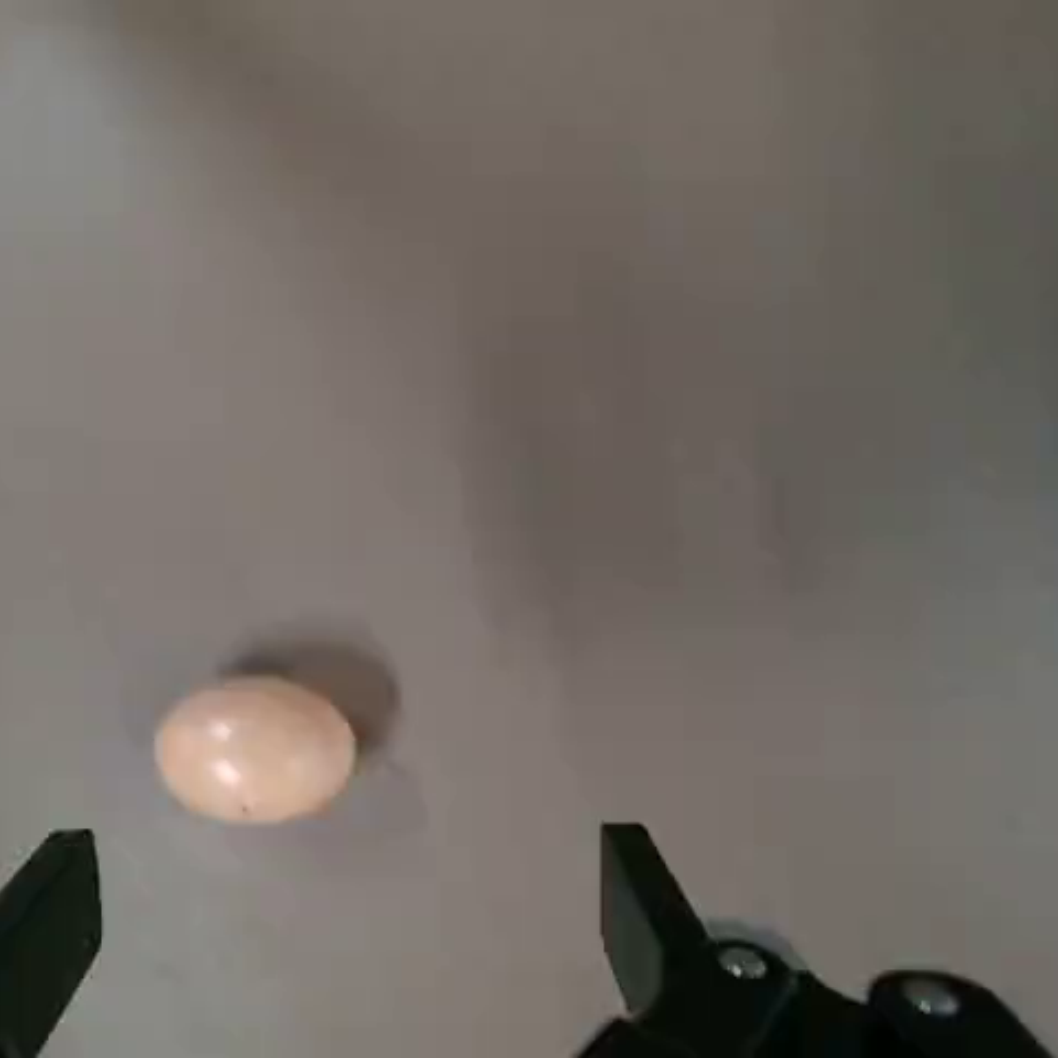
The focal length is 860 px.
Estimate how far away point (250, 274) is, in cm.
27.4
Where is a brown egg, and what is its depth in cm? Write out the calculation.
Position in the image: (256, 748)
Opposite edges: (155, 750), (355, 750)
Size in pixels = 355 - 155 = 200 px
True size ≈ 5.9 cm
Depth = focal length · true size / size in pixels = 860 · 5.9 / 200 = 25.4 cm
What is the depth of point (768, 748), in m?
0.247
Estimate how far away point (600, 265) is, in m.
0.258
